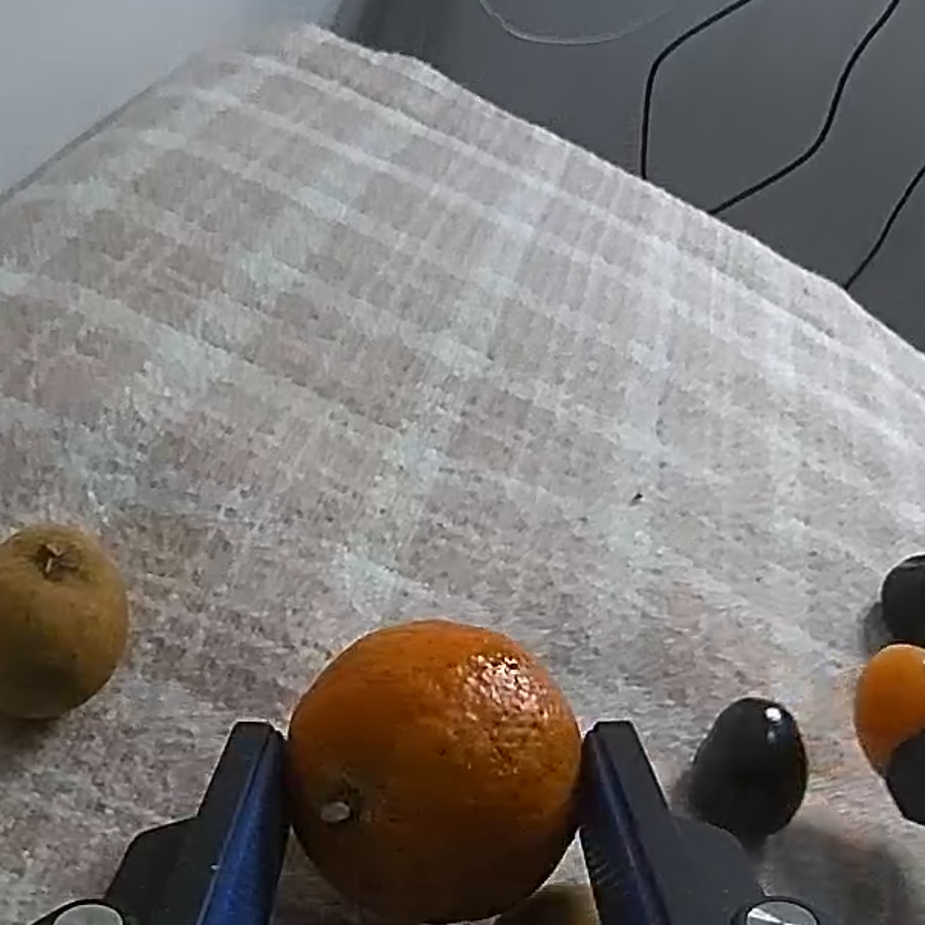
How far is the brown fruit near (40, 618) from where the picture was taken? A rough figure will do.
0.11 m.

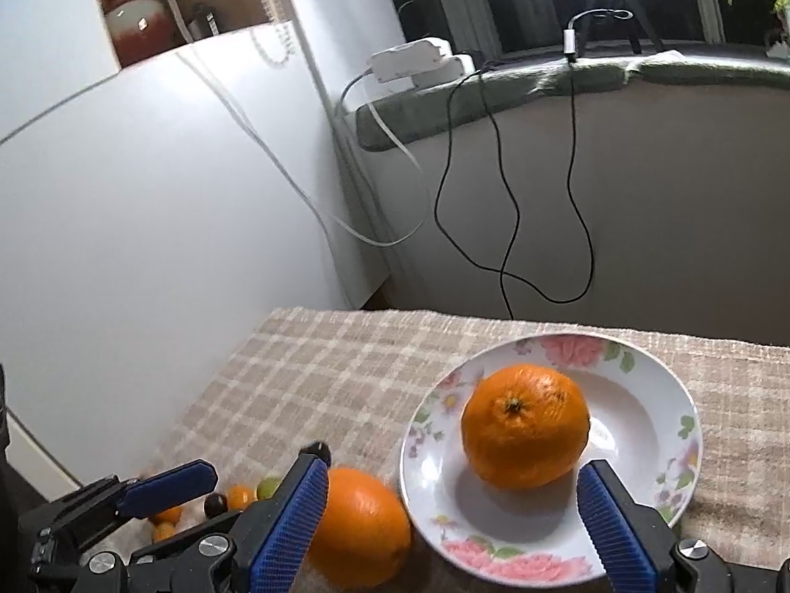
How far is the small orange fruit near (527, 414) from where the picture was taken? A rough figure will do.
0.21 m.

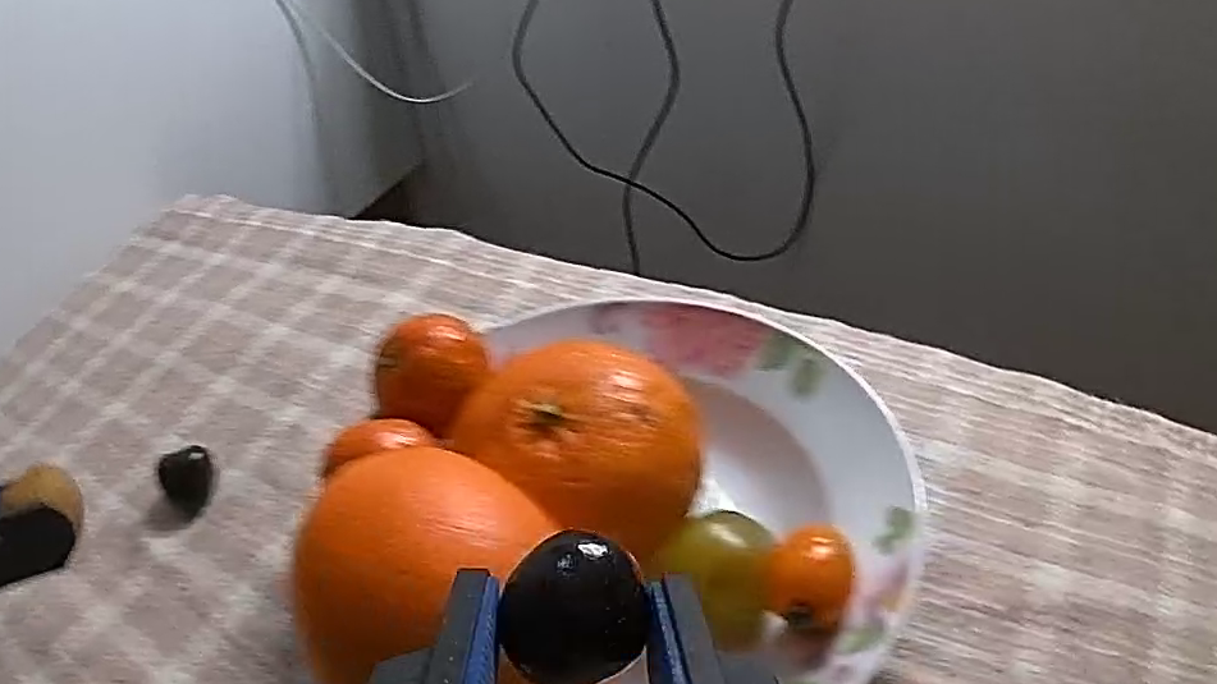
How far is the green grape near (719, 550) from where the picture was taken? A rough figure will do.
0.20 m.

